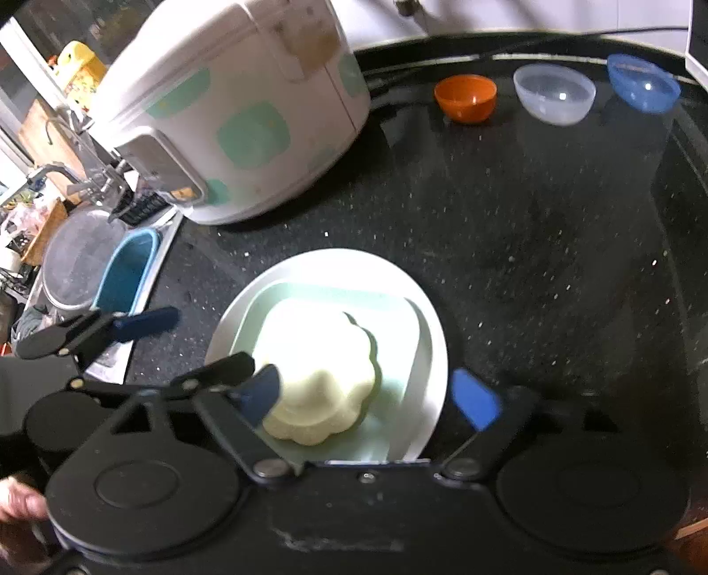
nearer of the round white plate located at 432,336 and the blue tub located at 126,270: The round white plate
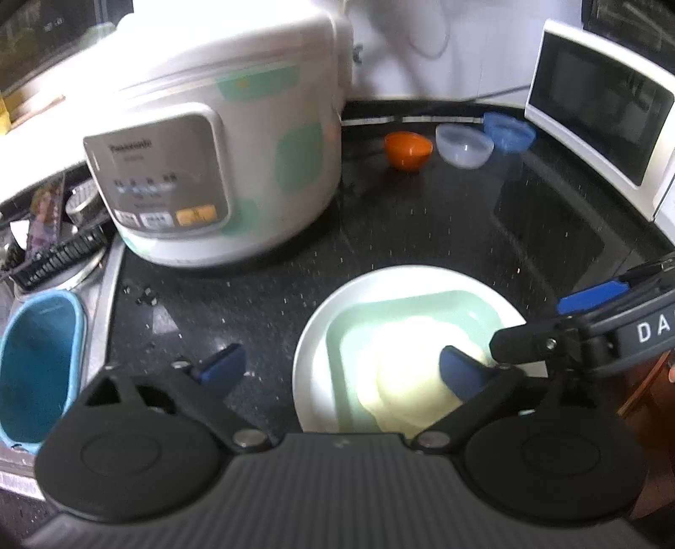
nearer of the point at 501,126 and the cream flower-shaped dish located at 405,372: The cream flower-shaped dish located at 405,372
